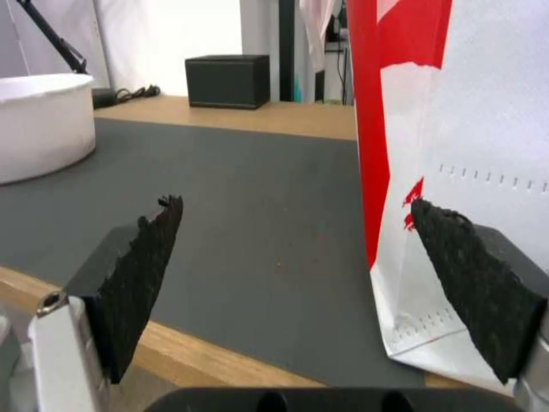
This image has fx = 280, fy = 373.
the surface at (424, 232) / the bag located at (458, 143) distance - 54 millimetres
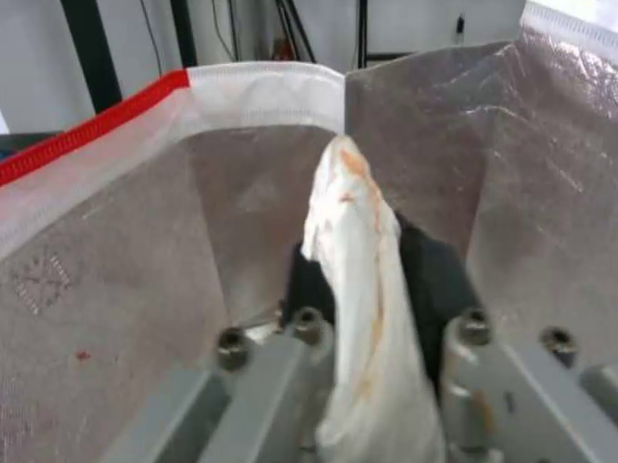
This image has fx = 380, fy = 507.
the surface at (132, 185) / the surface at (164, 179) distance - 19 millimetres
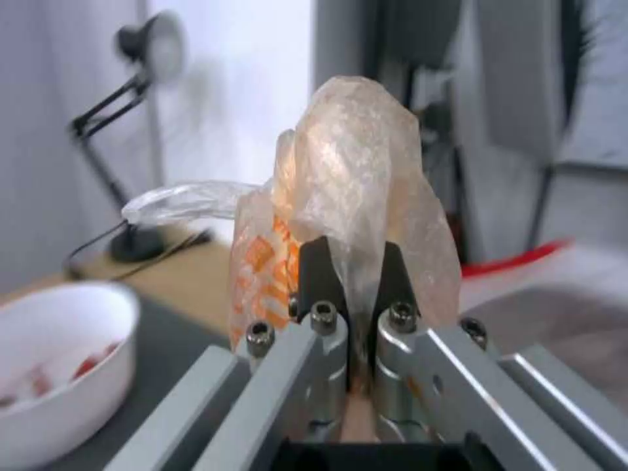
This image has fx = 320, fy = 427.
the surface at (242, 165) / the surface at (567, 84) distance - 1400 millimetres
